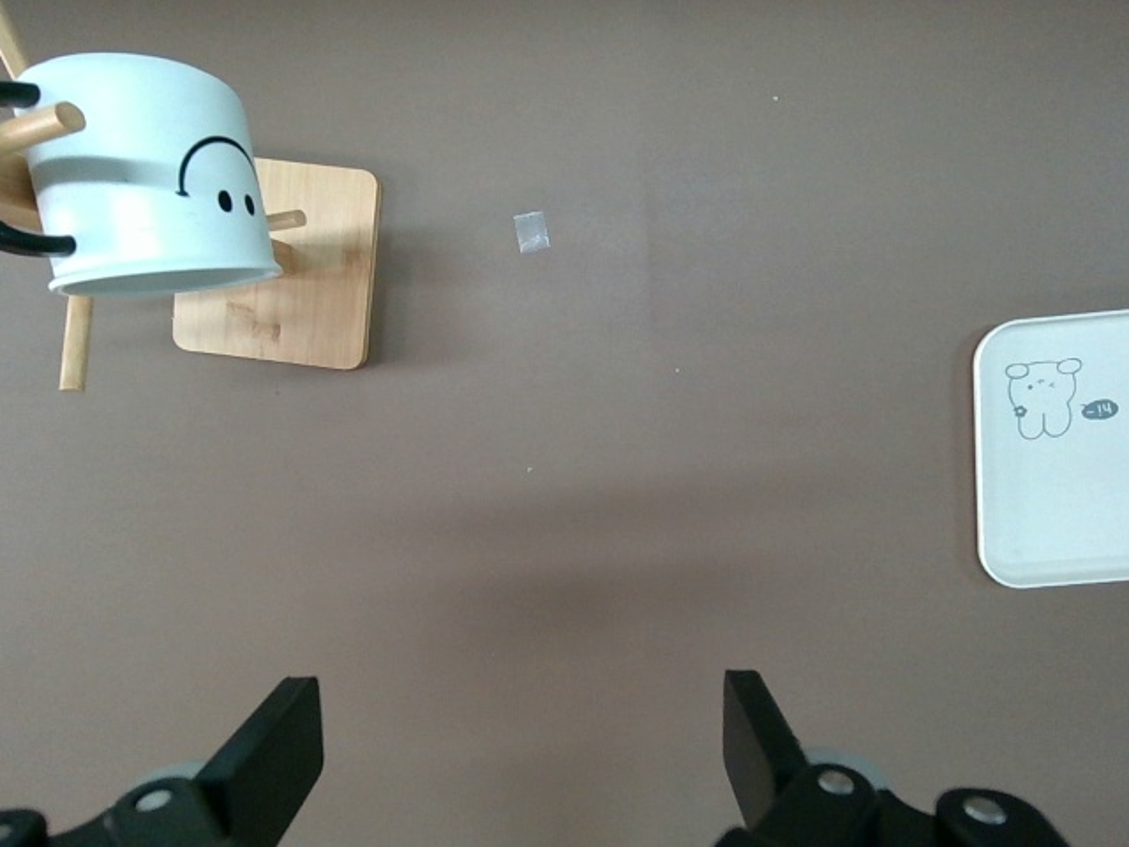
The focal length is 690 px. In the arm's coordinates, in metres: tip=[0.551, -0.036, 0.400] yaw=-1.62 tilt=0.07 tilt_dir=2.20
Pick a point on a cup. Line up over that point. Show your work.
Cup: at (147, 194)
Where the gripper would land: (584, 441)
Error right in the picture ~ -0.165 m
Error up in the picture ~ 0.145 m
Picture right, in the arm's axes = (cos(yaw), sin(yaw)) = (cos(-1.62), sin(-1.62)) = (-0.049, -0.999)
Picture up, in the arm's axes = (-sin(yaw), cos(yaw)) = (0.999, -0.049)
Move = error right * picture right + error up * picture up = -0.165 * (-0.049, -0.999) + 0.145 * (0.999, -0.049) = (0.153, 0.158) m
Goal = tip + move = (0.551, -0.036) + (0.153, 0.158) = (0.704, 0.122) m
Distance to move = sqrt(0.153**2 + 0.158**2) = 0.220 m
Already lined up (within 0.02 m)? 0.220 >= 0.02, so no
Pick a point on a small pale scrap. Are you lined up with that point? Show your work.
Small pale scrap: at (531, 230)
Where the gripper would land: (584, 441)
Error right in the picture ~ -0.039 m
Error up in the picture ~ 0.171 m
Picture right, in the arm's axes = (cos(yaw), sin(yaw)) = (cos(-1.62), sin(-1.62)) = (-0.049, -0.999)
Picture up, in the arm's axes = (-sin(yaw), cos(yaw)) = (0.999, -0.049)
Move = error right * picture right + error up * picture up = -0.039 * (-0.049, -0.999) + 0.171 * (0.999, -0.049) = (0.173, 0.031) m
Goal = tip + move = (0.551, -0.036) + (0.173, 0.031) = (0.724, -0.005) m
Distance to move = sqrt(0.173**2 + 0.031**2) = 0.176 m
Lined up (within 0.02 m)? 0.176 >= 0.02, so no
